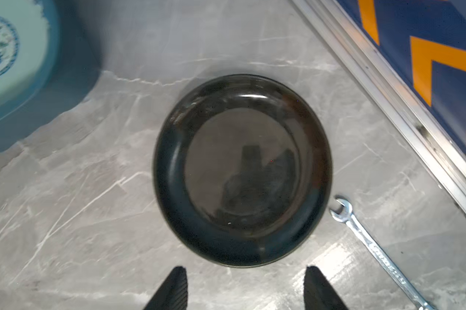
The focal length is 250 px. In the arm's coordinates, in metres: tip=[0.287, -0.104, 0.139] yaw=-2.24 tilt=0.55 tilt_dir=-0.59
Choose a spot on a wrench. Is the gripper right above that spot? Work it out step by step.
Wrench: at (386, 263)
Spot straight below the gripper: (249, 210)
Gap right in the picture ≈ 0.119 m
Gap up in the picture ≈ -0.045 m
Picture right, in the arm's axes = (cos(yaw), sin(yaw)) = (cos(-2.24), sin(-2.24)) = (-0.620, -0.784)
Picture up, in the arm's axes = (-sin(yaw), cos(yaw)) = (0.784, -0.620)
Move = gap right × picture right + gap up × picture up = 0.119 × (-0.620, -0.784) + (-0.045) × (0.784, -0.620) = (-0.109, -0.065) m
Goal = tip + move = (0.287, -0.104) + (-0.109, -0.065) = (0.178, -0.169) m
Length of the move = √((-0.109)² + (-0.065)²) = 0.127 m
Lined up (within 0.02 m)? 0.127 ≥ 0.02, so no
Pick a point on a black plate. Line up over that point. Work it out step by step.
Black plate: at (242, 170)
Spot straight below the gripper: (249, 210)
Gap right in the picture ≈ -0.006 m
Gap up in the picture ≈ 0.032 m
Picture right, in the arm's axes = (cos(yaw), sin(yaw)) = (cos(-2.24), sin(-2.24)) = (-0.620, -0.784)
Picture up, in the arm's axes = (-sin(yaw), cos(yaw)) = (0.784, -0.620)
Move = gap right × picture right + gap up × picture up = -0.006 × (-0.620, -0.784) + 0.032 × (0.784, -0.620) = (0.029, -0.015) m
Goal = tip + move = (0.287, -0.104) + (0.029, -0.015) = (0.316, -0.119) m
Length of the move = √(0.029² + (-0.015)²) = 0.033 m
Already lined up (within 0.02 m)? 0.033 ≥ 0.02, so no
